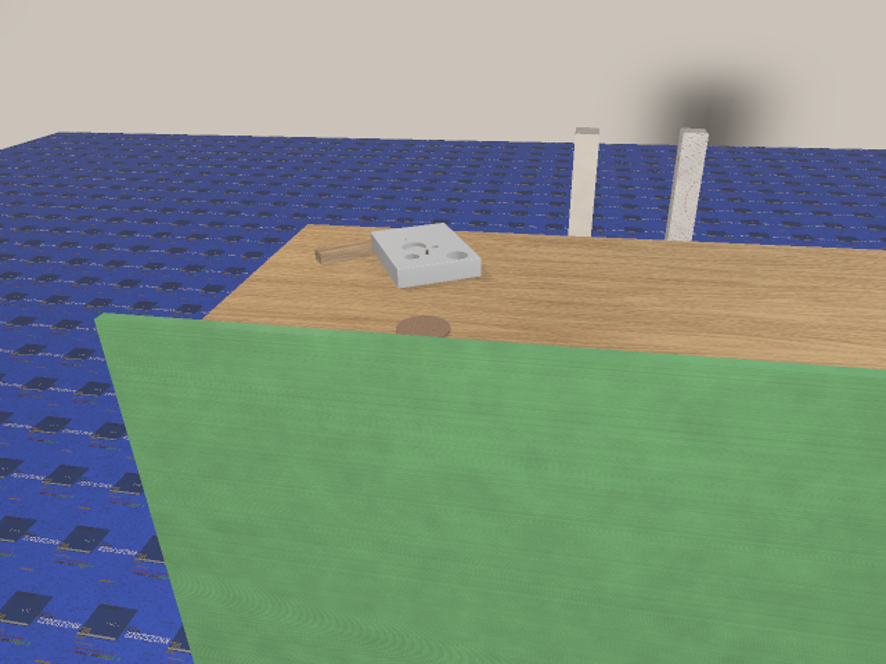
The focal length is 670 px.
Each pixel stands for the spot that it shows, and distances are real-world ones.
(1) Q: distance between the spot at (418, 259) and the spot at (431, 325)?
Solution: 21.1 cm
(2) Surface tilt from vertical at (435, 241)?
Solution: 90°
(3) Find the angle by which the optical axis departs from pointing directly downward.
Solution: 62°
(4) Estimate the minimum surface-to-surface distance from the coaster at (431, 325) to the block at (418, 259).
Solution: 12.8 cm
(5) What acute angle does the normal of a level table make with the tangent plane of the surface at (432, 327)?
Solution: 90°
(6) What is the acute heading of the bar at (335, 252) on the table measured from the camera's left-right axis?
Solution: 29°
